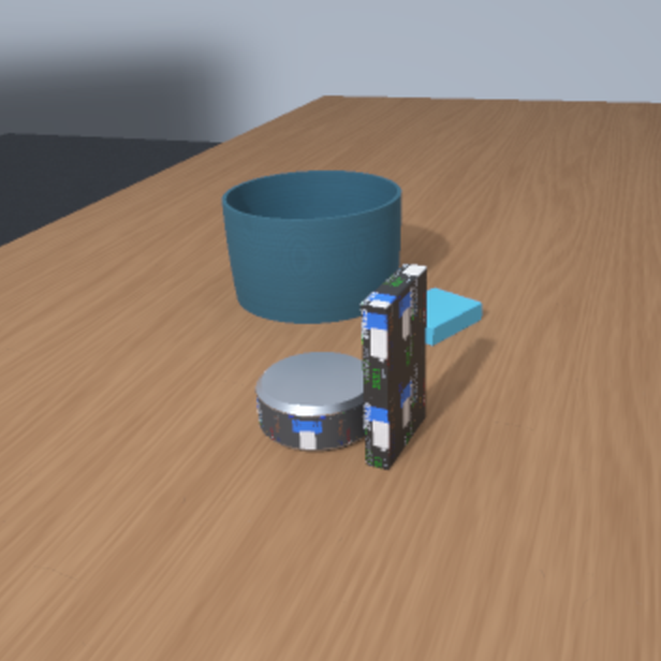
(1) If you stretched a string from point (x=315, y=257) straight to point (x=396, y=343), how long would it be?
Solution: 21.5 centimetres
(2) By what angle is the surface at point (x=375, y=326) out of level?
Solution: 90°
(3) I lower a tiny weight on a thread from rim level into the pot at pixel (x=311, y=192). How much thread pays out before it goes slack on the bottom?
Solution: 9.6 centimetres
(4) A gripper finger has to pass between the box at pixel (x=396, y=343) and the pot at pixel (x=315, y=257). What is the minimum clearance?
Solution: 16.1 centimetres
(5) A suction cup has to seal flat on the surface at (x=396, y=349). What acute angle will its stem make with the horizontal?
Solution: 0°
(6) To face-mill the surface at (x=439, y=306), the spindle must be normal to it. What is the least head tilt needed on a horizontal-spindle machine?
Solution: 90°
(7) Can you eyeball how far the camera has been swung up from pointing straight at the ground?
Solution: 64°
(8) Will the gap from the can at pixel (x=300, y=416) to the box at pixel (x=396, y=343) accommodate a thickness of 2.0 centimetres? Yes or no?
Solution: no
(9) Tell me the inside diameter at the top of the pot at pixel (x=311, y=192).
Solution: 15.9 centimetres
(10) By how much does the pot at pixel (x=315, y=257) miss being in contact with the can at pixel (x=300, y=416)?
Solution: 11.6 centimetres
